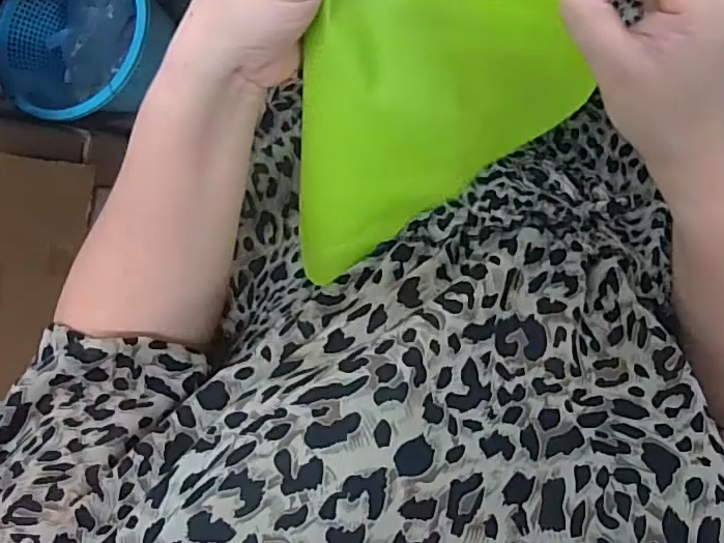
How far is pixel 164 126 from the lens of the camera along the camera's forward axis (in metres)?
0.268

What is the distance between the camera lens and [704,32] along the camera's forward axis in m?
0.189

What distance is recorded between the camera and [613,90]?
0.734 feet

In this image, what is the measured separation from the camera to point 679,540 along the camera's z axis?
194mm

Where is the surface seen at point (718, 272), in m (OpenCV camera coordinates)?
(0.165, 0.004, 0.262)

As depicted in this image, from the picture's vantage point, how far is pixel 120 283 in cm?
30.8

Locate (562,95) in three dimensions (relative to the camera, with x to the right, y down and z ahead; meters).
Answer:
(0.104, -0.088, 0.307)

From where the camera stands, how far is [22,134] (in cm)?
67.9

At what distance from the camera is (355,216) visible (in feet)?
1.074

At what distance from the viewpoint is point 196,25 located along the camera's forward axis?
0.774 feet

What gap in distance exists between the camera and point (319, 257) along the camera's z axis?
0.352 metres

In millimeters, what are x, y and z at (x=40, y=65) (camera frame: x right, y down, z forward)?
(-517, -325, 892)
